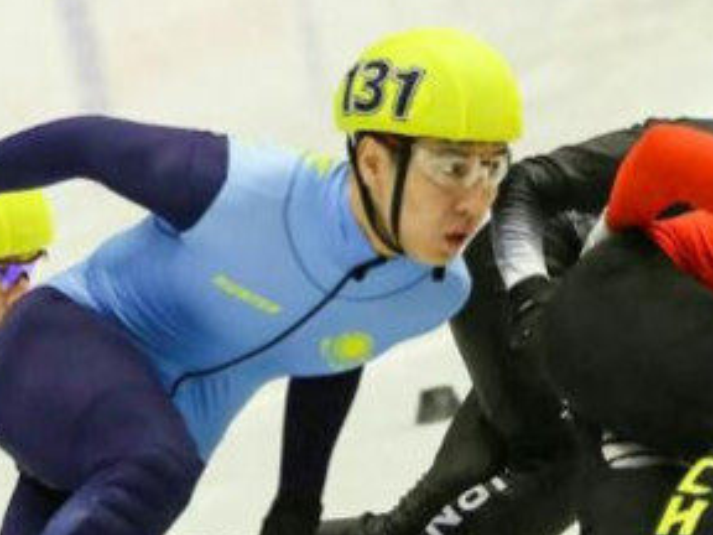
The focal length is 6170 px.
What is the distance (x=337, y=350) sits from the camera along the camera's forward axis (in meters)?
9.34

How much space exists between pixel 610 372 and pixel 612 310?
0.13 meters

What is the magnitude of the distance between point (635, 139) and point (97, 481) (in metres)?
1.97

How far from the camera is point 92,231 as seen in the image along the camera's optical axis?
18.6 metres

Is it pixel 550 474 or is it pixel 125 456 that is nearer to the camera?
pixel 125 456

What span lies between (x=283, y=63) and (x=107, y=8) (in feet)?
14.1

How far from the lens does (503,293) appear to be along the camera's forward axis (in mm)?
10521

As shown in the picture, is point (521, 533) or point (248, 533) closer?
point (521, 533)

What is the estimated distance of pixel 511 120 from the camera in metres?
8.94

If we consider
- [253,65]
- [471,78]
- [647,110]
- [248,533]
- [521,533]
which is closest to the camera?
[471,78]

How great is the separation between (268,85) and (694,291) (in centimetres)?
1377

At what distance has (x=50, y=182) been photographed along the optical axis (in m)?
9.37

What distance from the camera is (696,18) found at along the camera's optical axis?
75.2 ft

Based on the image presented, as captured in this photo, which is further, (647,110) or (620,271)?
(647,110)

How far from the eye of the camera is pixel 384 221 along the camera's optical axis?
8.97m

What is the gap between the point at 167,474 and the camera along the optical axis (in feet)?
28.9

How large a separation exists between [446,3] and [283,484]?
16072 mm

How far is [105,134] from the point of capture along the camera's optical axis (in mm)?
9146

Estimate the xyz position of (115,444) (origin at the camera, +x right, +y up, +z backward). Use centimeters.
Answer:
(-35, -25, -885)

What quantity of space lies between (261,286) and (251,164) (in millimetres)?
182

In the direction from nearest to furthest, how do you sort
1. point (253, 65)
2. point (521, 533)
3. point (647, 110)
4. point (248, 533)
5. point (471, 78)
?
1. point (471, 78)
2. point (521, 533)
3. point (248, 533)
4. point (647, 110)
5. point (253, 65)

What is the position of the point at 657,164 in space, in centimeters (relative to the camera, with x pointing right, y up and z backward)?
(45, 15, -928)

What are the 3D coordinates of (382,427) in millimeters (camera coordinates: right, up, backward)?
(60, -370, -14305)
